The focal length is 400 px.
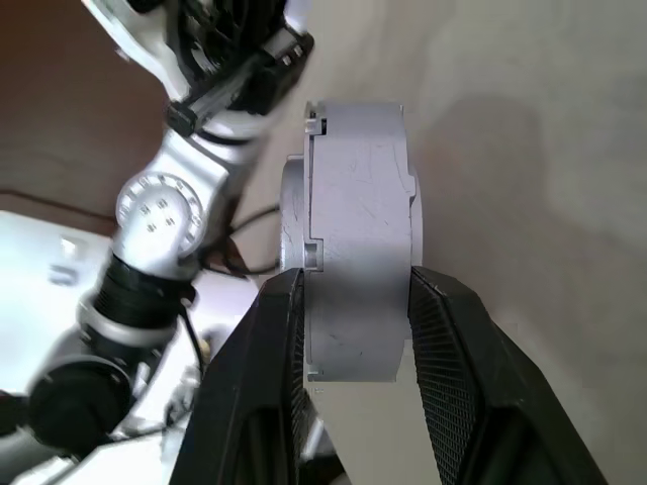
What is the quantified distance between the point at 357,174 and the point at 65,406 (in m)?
0.258

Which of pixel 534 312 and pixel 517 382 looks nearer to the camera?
pixel 517 382

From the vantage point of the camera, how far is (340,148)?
102mm

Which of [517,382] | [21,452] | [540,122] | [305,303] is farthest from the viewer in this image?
[21,452]

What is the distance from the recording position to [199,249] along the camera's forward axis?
0.262 meters

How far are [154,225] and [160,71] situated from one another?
10.0 centimetres

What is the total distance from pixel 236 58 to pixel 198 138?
0.079m

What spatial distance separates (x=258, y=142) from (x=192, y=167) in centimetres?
4.2

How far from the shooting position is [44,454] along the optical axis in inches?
10.12

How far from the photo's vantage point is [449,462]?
72 millimetres

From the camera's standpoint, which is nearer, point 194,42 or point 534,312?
point 534,312

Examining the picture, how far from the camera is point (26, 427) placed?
251 millimetres

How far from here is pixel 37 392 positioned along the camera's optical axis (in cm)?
24.8

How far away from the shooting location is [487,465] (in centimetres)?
6.3

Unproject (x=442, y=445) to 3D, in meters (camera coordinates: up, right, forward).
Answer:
(-0.039, 0.024, 0.075)

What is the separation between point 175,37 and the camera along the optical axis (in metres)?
0.164

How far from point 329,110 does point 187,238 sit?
168mm

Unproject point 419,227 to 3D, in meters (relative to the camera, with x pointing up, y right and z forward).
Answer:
(0.004, 0.025, 0.097)

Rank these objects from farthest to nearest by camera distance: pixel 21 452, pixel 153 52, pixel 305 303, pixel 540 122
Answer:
pixel 21 452 → pixel 153 52 → pixel 540 122 → pixel 305 303

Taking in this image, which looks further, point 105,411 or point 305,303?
point 105,411

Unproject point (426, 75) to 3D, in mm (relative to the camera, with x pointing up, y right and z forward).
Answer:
(86, 55, 204)

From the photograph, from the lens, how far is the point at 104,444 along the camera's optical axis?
27.5 centimetres

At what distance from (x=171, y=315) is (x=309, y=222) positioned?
212mm
